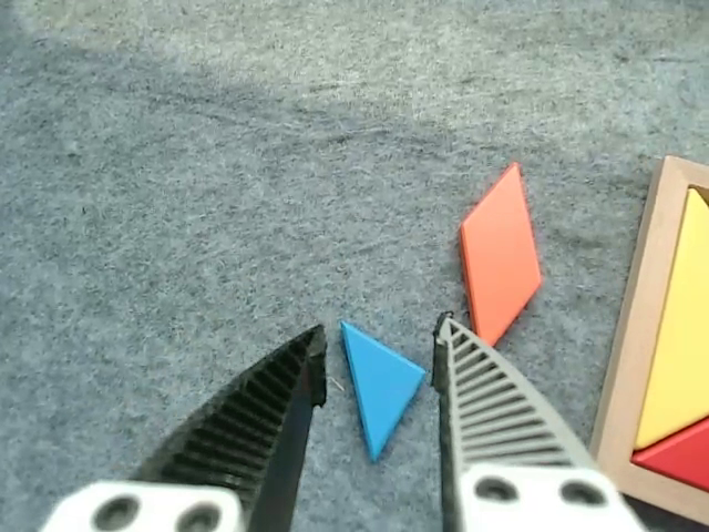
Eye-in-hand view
Query: For this image, is the orange parallelogram @ (502, 257) less than 100 millimetres away from the camera? Reply YES or NO.
Result: NO.
Query: Depth of the small blue triangle @ (381, 382) from the viewer, in mm?
Result: Approximately 167 millimetres.
Query: Camera-to-point at (100, 259) range, in mm?
Result: Approximately 193 millimetres.
